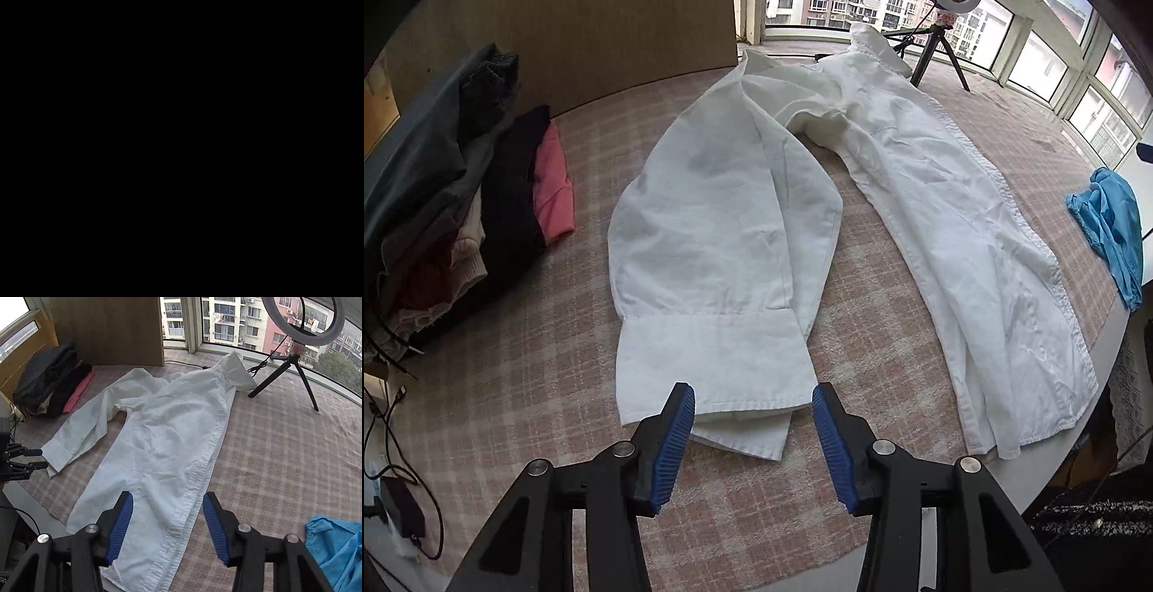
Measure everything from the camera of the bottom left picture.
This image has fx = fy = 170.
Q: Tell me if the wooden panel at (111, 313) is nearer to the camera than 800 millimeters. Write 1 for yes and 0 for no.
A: 1
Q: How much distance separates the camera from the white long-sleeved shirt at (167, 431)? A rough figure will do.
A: 367 millimeters.
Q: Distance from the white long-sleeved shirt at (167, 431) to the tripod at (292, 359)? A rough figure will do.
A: 412 millimeters.
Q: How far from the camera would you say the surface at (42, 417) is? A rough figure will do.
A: 478 millimeters.
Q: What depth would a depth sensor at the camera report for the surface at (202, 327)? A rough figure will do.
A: 528 millimeters.
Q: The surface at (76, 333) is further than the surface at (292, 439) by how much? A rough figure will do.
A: 116 millimeters.
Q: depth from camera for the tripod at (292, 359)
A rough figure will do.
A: 374 millimeters.
